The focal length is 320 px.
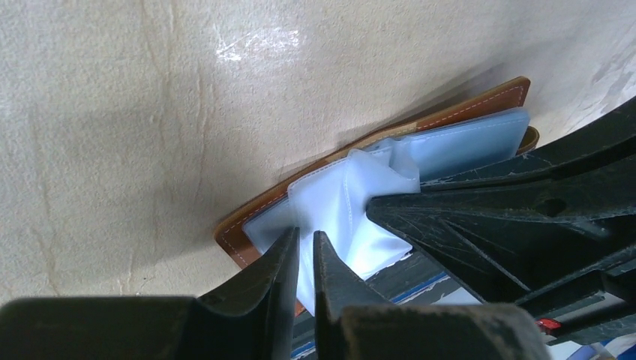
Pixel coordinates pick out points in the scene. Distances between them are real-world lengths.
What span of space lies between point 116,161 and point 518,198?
0.144m

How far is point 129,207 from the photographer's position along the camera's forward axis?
0.110m

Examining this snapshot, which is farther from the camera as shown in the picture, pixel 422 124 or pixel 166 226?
pixel 422 124

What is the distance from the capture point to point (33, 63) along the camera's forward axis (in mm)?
75

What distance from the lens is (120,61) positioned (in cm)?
8.3

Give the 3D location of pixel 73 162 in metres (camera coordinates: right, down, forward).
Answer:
(-0.073, -0.006, 0.093)

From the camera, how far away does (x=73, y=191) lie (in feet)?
0.320

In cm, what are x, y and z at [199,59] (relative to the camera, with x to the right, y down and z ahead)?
(-3.6, -3.6, 9.2)

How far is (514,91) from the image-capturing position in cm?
15.6

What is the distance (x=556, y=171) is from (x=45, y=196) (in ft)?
0.587

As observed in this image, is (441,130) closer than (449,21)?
No

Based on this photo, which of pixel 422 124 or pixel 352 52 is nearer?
pixel 352 52

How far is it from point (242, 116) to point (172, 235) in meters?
0.056

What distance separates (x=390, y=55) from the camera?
12.4cm

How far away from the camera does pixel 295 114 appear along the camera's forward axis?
12.0cm

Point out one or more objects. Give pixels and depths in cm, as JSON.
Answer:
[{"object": "open card holder", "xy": [465, 109], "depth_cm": 15.0}]

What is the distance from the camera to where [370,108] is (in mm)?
136

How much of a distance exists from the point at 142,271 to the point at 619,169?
18.1 centimetres
